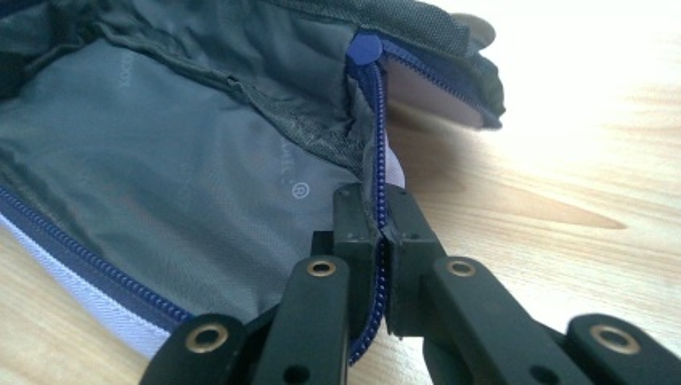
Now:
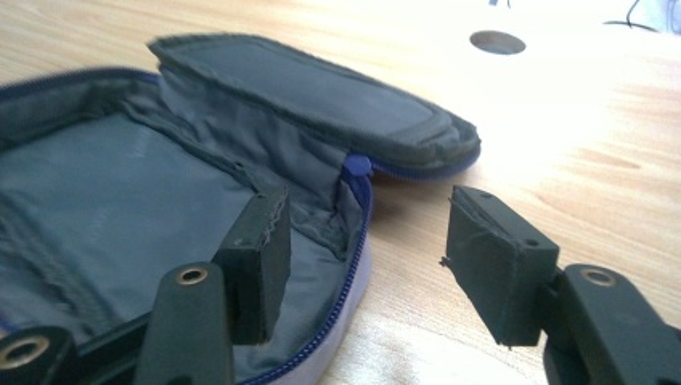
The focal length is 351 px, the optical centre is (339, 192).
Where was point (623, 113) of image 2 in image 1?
[614, 134]
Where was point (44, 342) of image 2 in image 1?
on the gripper
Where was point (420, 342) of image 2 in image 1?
out of view
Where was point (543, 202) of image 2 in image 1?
hidden
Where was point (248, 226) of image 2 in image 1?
on the gripper
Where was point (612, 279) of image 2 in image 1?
on the gripper
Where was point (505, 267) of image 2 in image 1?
on the gripper
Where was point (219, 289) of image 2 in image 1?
on the gripper
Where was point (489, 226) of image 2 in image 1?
on the gripper
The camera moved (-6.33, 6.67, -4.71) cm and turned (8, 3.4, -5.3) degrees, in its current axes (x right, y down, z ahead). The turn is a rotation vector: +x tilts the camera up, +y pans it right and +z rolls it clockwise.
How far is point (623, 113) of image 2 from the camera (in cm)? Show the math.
Match in image 1: (614, 134)
Lens distortion: small
Corrected for the turn = (614, 134) rotated by (-8, -3.4, 5.3) degrees = (582, 208)
Parallax in y = 208 - 113 = 95 px
Pixels from centre = 208 - 192 = 16 px
Depth = (focal length * move down - pixels from centre * move ahead) / parallax = (351 * 6.67 - 16 * (-4.71)) / 95 = (2341.17 - (-75.36)) / 95 = 2416.53 / 95 = 25.4 cm
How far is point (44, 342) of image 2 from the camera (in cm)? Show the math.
Match in image 1: it moves with the camera, so can't triangulate
Depth by eye: about 5.4 cm
